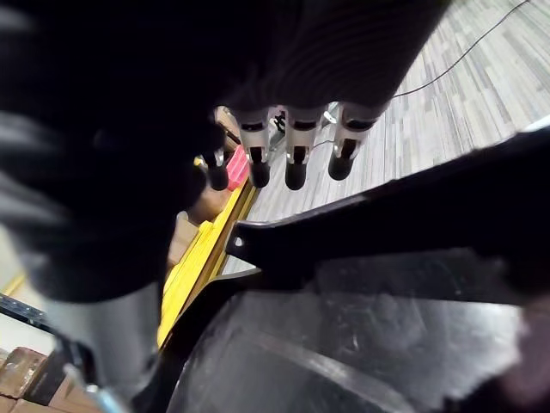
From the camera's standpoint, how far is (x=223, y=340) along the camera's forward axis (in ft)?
0.531

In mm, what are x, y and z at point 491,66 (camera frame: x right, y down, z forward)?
(728, -487, 853)

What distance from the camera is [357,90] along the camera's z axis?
87mm

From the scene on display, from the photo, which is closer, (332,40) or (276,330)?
(332,40)

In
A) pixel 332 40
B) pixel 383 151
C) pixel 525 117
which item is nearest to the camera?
pixel 332 40

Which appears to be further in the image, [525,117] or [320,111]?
[525,117]

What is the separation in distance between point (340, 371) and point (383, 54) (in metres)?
0.112

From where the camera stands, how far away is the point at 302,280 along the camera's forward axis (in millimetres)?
143

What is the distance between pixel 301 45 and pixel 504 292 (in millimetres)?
153

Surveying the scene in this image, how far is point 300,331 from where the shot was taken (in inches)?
5.18

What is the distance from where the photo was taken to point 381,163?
3.305ft

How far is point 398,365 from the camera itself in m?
0.100

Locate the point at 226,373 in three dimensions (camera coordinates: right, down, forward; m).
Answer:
(-0.019, 0.084, 0.149)

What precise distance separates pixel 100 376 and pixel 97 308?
0.085 feet

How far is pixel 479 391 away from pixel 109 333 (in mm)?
146

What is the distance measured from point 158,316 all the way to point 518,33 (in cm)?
129.2

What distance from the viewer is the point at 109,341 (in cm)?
6.8

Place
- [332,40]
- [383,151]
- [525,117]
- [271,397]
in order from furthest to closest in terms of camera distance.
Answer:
[383,151] > [525,117] > [271,397] > [332,40]

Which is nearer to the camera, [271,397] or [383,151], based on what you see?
[271,397]

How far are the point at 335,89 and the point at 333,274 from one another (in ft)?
0.279

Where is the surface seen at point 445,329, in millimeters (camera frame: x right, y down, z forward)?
(67, 40, 99)

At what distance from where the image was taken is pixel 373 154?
42.45 inches

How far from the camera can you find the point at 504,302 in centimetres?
13.3
